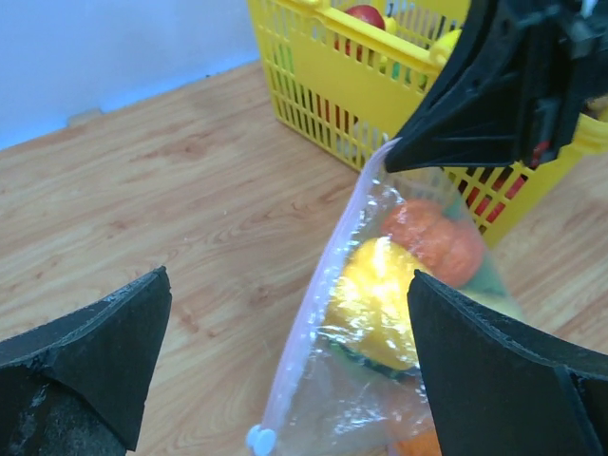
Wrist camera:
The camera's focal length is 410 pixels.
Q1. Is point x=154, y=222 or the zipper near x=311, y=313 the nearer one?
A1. the zipper near x=311, y=313

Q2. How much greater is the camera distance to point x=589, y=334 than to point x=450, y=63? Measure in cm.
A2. 22.3 cm

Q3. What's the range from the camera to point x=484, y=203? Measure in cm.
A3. 44.9 cm

